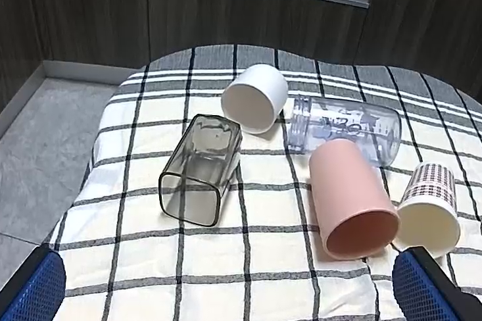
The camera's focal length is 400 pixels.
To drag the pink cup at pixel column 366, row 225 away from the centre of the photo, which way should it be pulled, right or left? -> Right.
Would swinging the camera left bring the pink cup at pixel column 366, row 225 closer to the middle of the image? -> No.
